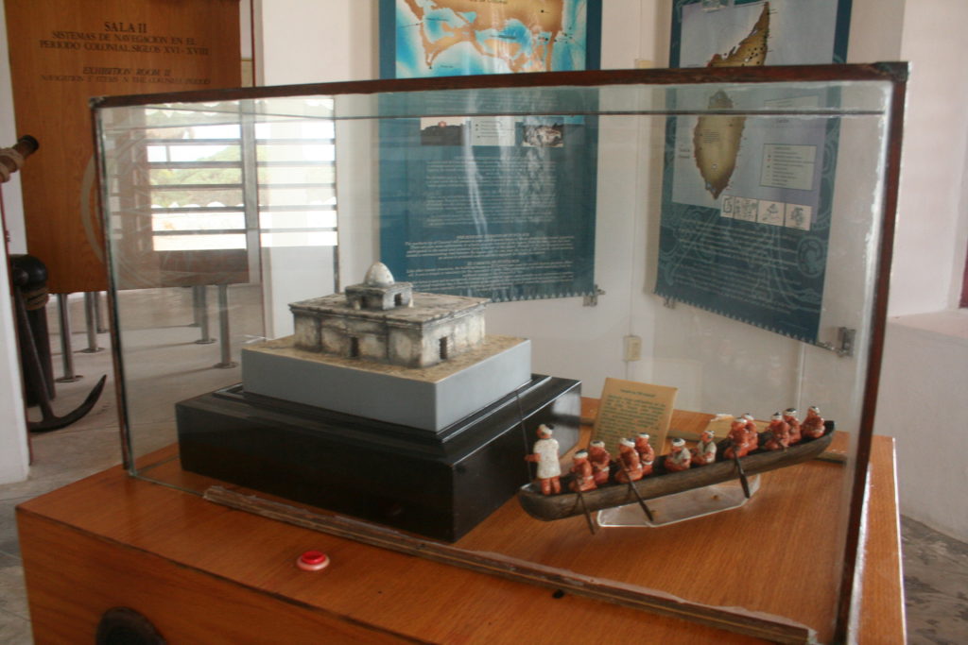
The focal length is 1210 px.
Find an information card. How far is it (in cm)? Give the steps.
Location: (633, 413)
Opposite edges: (596, 422), (675, 402)
Size in pixels = √((675 − 596)² + (422 − 402)²) = 81 px
Actual size ≈ 11.4 cm
Depth = focal length × actual size ÷ size in pixels = 1210 × 11.4 ÷ 81 = 170.3 cm
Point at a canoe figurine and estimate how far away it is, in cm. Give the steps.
Location: (669, 466)
Opposite edges: (518, 497), (832, 433)
Size in pixels = √((832 − 518)² + (497 − 433)²) = 320 px
Actual size ≈ 41.9 cm
Depth = focal length × actual size ÷ size in pixels = 1210 × 41.9 ÷ 320 = 158.4 cm
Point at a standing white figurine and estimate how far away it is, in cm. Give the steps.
Location: (546, 461)
Opposite edges: (541, 424), (551, 493)
Size in pixels = √((551 − 541)² + (493 − 424)²) = 70 px
Actual size ≈ 9.1 cm
Depth = focal length × actual size ÷ size in pixels = 1210 × 9.1 ÷ 70 = 157.3 cm
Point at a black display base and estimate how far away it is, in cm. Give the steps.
Location: (375, 453)
Opposite edges: (181, 450), (567, 448)
Size in pixels = √((567 − 181)² + (450 − 448)²) = 386 px
Actual size ≈ 53.7 cm
Depth = focal length × actual size ÷ size in pixels = 1210 × 53.7 ÷ 386 = 168.3 cm
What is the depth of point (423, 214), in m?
1.713
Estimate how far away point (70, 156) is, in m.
3.762
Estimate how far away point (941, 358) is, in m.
2.647
